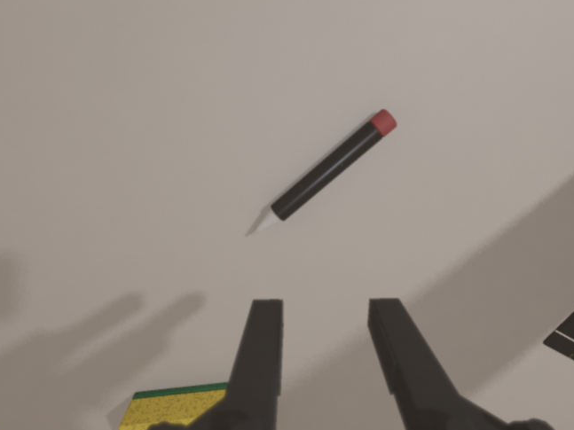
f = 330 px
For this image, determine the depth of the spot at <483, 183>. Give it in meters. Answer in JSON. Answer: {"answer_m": 0.214}
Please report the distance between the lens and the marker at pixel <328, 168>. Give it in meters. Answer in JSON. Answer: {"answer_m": 0.195}
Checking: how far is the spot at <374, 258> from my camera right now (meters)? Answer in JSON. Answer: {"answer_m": 0.232}
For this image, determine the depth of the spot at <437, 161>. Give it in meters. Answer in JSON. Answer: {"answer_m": 0.208}
